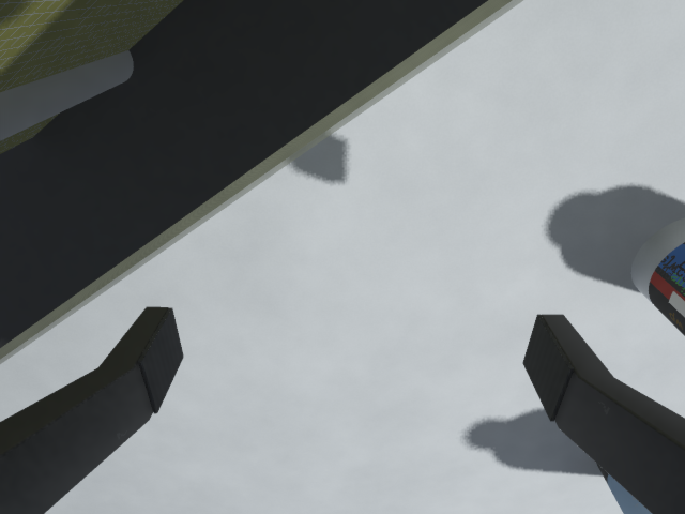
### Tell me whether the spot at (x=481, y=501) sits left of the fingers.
no

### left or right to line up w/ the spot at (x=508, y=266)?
right

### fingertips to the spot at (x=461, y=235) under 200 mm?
yes

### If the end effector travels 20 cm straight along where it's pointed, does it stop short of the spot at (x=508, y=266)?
no

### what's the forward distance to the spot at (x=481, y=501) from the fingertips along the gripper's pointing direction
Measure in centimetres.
10.2 cm

